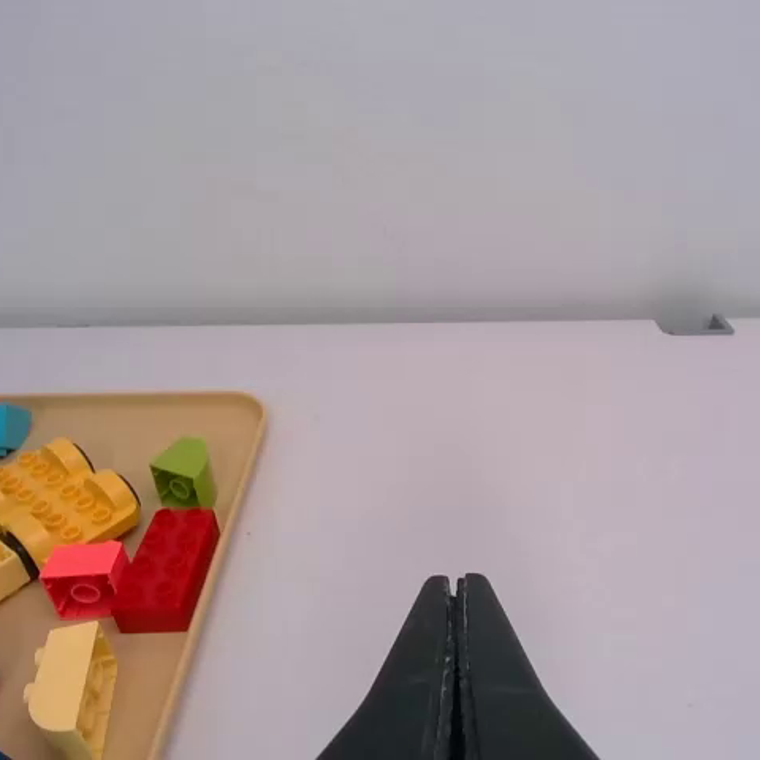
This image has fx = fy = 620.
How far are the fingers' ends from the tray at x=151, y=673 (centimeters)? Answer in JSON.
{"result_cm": 24.4}
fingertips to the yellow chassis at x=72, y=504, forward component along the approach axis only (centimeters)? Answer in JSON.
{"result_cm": 20.6}
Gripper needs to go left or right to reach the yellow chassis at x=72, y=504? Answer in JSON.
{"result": "left"}
